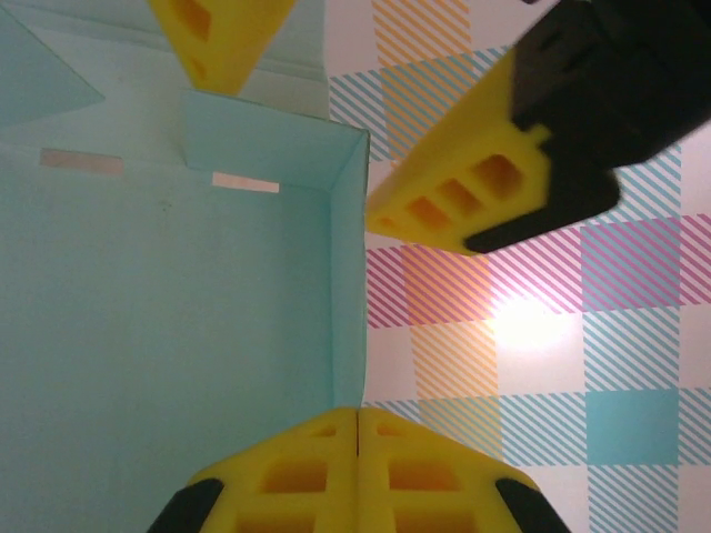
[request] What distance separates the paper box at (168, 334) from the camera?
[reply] 16.7 centimetres
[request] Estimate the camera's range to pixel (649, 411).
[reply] 44.7 centimetres
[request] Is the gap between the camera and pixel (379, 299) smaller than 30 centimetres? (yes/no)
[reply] no
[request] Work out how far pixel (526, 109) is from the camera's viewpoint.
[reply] 7.4 centimetres
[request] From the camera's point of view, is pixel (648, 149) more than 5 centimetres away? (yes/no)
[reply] yes
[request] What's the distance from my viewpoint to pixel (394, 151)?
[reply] 43.4 centimetres
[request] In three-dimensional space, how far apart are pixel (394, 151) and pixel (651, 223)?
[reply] 25.3 centimetres
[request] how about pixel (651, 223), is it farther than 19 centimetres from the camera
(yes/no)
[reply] yes
